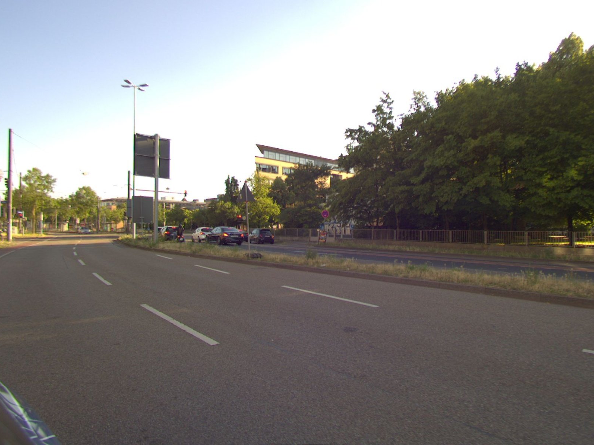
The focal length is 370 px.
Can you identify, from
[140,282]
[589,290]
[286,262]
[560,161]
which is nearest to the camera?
[589,290]

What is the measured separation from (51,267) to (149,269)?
4084 millimetres

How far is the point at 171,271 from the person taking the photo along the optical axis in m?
12.1

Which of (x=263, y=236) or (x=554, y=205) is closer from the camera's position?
(x=554, y=205)

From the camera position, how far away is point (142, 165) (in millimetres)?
25269

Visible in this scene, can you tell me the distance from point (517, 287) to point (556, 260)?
12.4m

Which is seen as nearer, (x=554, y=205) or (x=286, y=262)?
(x=286, y=262)

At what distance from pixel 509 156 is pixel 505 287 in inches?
698

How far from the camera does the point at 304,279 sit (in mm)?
9868

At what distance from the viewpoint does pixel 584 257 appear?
1671 cm

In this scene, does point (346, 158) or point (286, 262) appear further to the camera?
point (346, 158)

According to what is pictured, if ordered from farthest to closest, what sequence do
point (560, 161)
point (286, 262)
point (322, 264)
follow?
point (560, 161) > point (286, 262) > point (322, 264)

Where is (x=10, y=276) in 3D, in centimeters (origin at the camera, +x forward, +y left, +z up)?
(1153, 862, -158)

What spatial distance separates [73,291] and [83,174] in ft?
147

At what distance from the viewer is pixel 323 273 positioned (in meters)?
10.8

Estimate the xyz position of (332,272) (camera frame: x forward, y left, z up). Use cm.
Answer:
(1066, -102, -141)

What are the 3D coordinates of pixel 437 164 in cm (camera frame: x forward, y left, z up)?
(2063, -798, 320)

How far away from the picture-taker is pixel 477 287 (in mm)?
7665

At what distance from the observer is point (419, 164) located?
23758 millimetres

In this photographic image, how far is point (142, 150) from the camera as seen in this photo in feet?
82.6

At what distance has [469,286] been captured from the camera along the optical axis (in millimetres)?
7814

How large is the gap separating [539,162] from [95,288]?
816 inches

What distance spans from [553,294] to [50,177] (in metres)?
74.9
